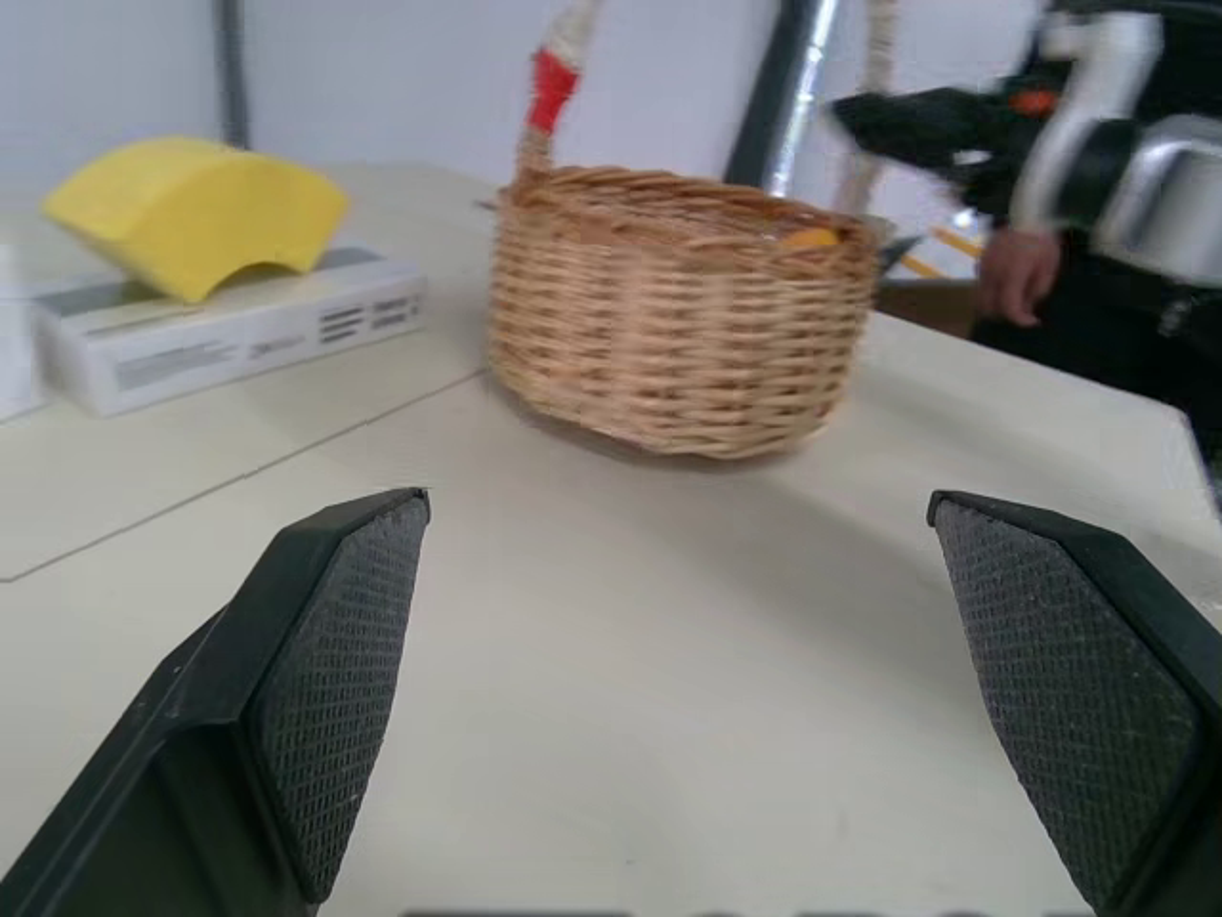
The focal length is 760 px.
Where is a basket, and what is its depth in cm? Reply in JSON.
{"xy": [659, 323], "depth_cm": 32.0}
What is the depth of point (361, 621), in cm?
7.9
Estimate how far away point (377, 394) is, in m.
0.383
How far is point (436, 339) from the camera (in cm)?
45.5
